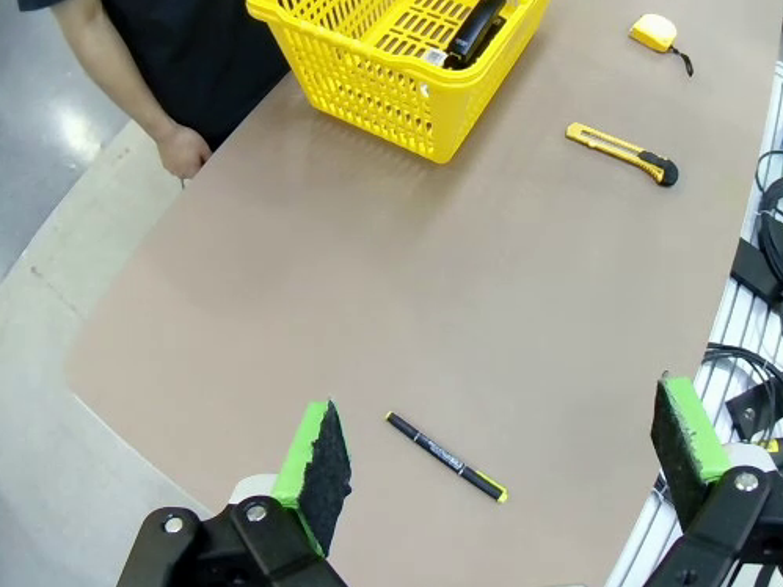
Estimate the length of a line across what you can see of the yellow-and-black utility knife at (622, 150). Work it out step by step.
Real size ≈ 14.4 cm
Edge pixels: (571, 124), (677, 178)
Apparent size = √((677 − 571)² + (178 − 124)²) = 119 px
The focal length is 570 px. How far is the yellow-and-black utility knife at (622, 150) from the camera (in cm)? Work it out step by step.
Depth = focal length × real size ÷ apparent size = 570 × 14.4 ÷ 119 = 69.0 cm
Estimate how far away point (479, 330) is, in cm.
55.5
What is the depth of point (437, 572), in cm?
44.4
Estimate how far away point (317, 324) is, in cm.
54.6
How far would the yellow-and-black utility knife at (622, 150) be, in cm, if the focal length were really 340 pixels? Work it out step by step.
Depth = focal length × real size ÷ apparent size = 340 × 14.4 ÷ 119 = 41.1 cm
